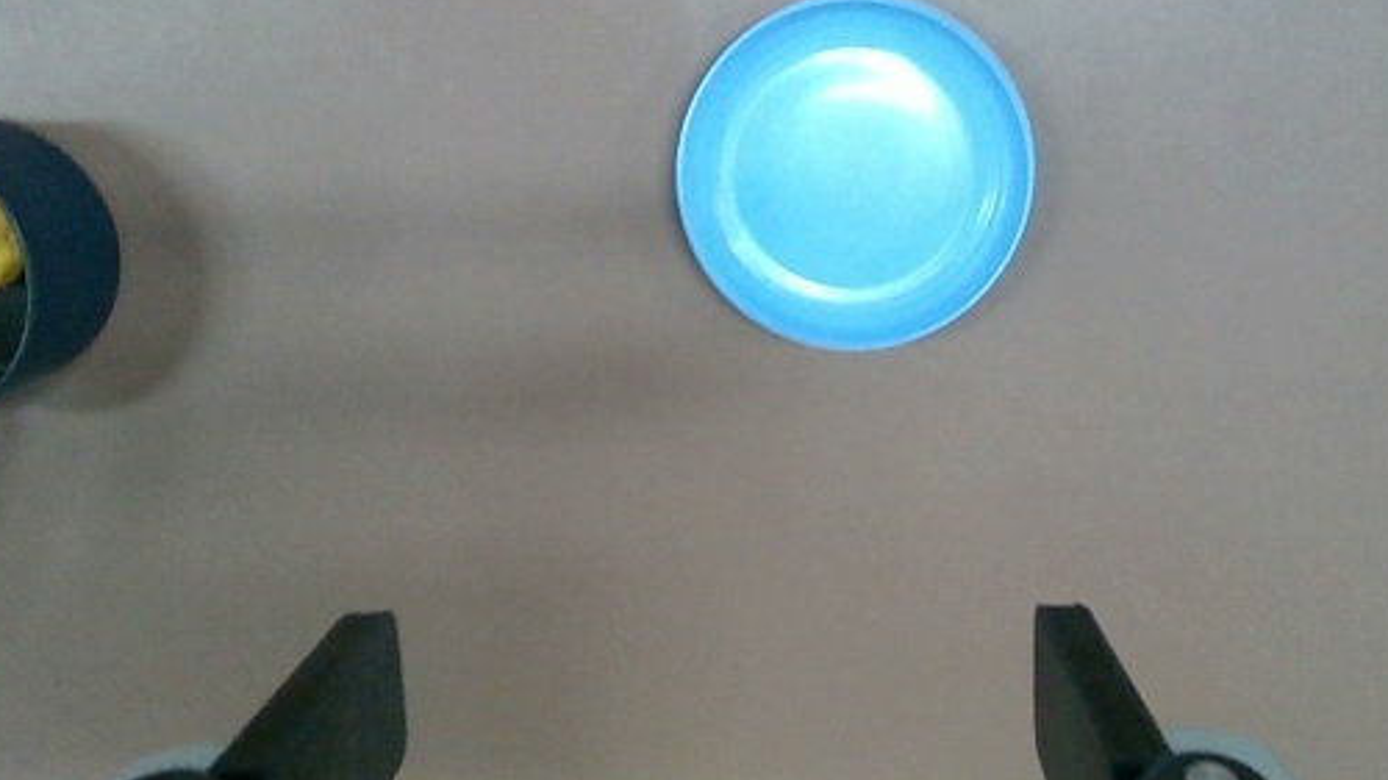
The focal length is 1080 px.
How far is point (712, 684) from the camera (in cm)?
66.7
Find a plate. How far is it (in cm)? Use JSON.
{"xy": [853, 145], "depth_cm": 60.6}
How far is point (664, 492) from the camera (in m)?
0.648
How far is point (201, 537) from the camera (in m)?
0.661
